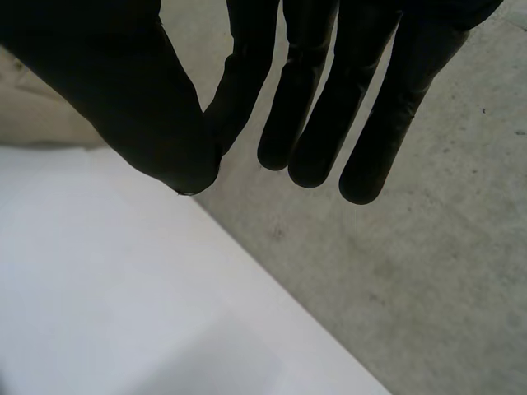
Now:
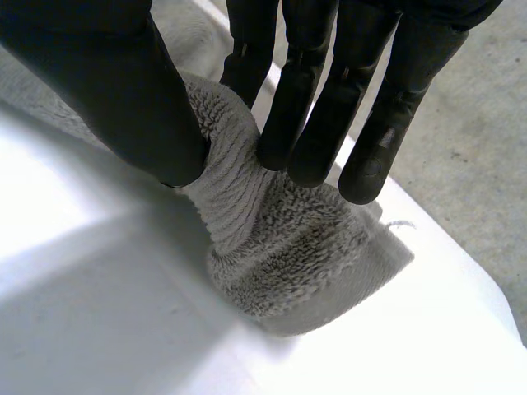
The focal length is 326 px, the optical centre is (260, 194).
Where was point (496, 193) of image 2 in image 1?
[418, 338]
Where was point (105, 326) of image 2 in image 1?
out of view
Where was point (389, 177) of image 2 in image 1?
[314, 319]
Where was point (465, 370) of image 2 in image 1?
out of view
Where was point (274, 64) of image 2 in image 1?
[199, 205]
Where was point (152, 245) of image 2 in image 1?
out of view
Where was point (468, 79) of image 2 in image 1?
[370, 224]
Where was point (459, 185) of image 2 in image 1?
[382, 329]
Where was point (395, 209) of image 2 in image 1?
[306, 369]
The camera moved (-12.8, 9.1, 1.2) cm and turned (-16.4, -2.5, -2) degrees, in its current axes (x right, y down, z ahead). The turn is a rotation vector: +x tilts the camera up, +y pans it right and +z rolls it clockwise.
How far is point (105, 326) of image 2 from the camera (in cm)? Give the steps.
Match in image 1: out of view, so can't triangulate
Depth by eye ≈ 13.9 cm
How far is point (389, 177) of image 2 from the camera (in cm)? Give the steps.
Match in image 1: (314, 319)
Lens distortion: small
Corrected for the turn = (314, 319) rotated by (16.4, 2.5, 2) degrees = (322, 223)
Parallax in x = 322 − 389 = -67 px
Pixels from centre = 322 − 260 = 62 px
Depth = (focal length × move right − pixels from centre × move ahead) / parallax = (326 × (-12.8) − 62 × 1.2) / (-67) = (-4172.8 − 74.4) / (-67) = -4247.2 / (-67) = 63.4 cm
